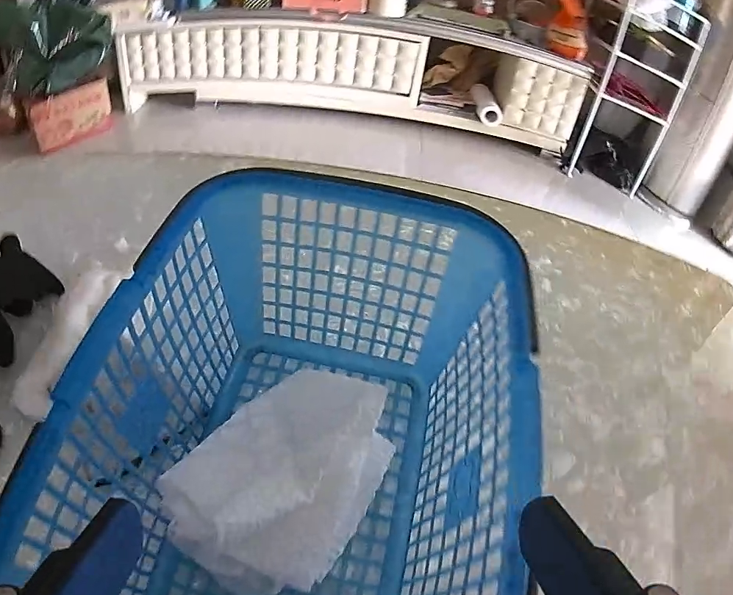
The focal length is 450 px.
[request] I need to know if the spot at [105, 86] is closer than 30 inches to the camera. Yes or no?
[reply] No
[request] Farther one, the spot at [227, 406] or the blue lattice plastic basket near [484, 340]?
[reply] The spot at [227, 406]
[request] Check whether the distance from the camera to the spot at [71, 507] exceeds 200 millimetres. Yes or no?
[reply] No
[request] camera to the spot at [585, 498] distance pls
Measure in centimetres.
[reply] Roughly 26.8 centimetres
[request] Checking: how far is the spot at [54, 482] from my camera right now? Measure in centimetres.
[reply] Roughly 12.5 centimetres
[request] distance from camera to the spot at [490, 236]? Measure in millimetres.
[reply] Roughly 236 millimetres
